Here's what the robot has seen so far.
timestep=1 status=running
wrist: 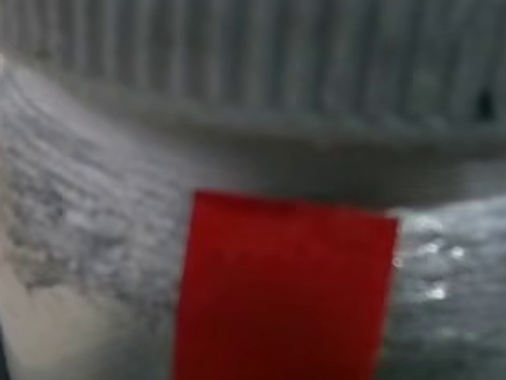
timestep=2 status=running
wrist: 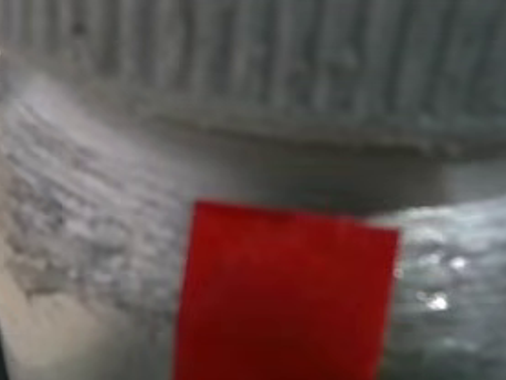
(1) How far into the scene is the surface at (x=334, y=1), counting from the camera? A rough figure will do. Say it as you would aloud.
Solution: Five centimetres
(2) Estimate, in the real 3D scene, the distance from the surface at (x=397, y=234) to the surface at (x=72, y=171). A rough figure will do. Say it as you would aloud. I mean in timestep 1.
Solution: Three centimetres
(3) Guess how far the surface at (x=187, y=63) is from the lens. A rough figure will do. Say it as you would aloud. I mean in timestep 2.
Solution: Five centimetres
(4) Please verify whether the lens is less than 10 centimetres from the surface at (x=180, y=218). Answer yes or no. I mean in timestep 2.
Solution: Yes
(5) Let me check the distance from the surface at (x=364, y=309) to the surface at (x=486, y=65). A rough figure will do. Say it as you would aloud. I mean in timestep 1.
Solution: Two centimetres
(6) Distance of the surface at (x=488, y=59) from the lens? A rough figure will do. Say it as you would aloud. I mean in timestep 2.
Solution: Five centimetres
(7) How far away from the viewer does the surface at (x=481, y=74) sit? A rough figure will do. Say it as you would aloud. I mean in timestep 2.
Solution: Five centimetres
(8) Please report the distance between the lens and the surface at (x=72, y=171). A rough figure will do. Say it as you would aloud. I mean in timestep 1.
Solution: Six centimetres
